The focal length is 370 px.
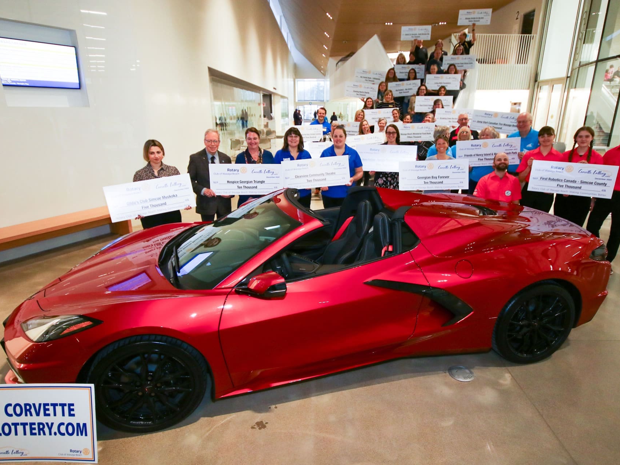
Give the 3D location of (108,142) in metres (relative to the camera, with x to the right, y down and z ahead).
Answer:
(-3.24, -1.45, 6.11)

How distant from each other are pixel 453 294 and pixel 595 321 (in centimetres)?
209

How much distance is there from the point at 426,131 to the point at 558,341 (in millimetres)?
4663

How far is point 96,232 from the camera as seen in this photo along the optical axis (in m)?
6.18

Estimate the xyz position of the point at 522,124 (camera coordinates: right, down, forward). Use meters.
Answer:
(2.86, -1.46, 4.91)

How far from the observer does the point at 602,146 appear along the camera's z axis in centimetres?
993

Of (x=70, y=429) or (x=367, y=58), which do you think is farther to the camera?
(x=367, y=58)

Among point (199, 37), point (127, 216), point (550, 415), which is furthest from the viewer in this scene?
point (199, 37)

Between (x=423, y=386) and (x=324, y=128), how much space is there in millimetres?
8936

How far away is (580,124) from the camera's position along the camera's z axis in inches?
434

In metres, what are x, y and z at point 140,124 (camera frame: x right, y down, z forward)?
(-2.93, -1.88, 6.56)

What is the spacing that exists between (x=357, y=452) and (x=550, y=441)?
113cm

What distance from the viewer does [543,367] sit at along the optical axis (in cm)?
277

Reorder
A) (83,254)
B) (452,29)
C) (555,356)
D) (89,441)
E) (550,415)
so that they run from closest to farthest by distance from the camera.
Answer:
(89,441), (550,415), (555,356), (83,254), (452,29)

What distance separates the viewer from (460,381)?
2.62 meters

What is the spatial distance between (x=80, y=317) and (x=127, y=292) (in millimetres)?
257

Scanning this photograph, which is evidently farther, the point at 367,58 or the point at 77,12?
the point at 367,58

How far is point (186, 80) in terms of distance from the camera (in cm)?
816

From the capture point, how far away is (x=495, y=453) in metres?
2.05

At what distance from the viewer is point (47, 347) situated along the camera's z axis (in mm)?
1977

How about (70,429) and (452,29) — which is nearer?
(70,429)

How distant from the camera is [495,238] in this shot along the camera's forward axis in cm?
256

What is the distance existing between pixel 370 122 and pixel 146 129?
454 centimetres
